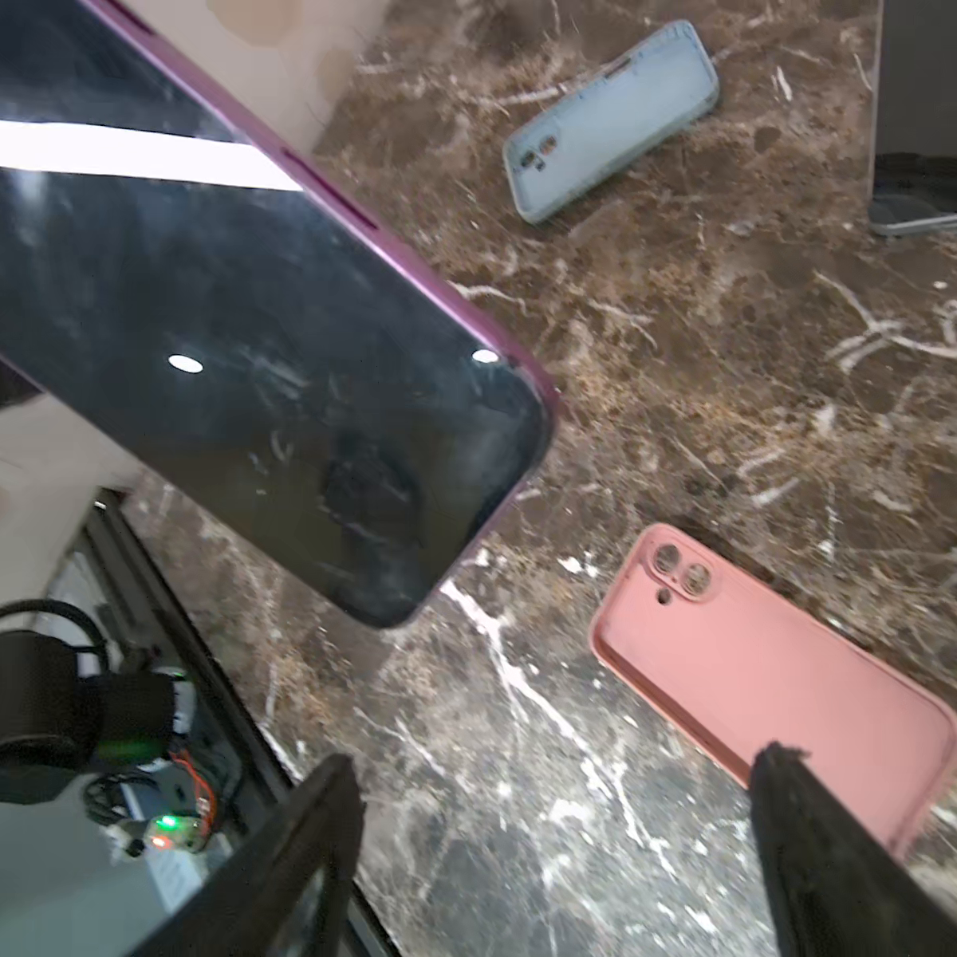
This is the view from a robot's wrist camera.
- How far from the tips of my gripper is the purple-edged phone at (162, 267)? Measure in centimeters. Return JSON.
- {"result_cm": 11}
- How far from the tips of my gripper is the light blue case at (656, 88)? Measure in centimeters. Return JSON.
- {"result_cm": 40}
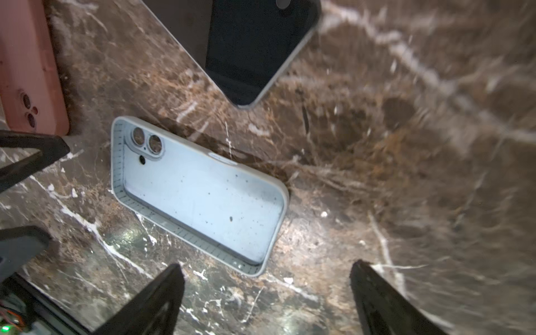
- How far from the tips of my gripper is the salmon-pink case at (49, 120)? Measure in centimeters. Return JSON.
- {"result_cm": 23}
- How far from the tips of my gripper is the phone at (243, 38)? Measure in centimeters. Return JSON.
- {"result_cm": 12}
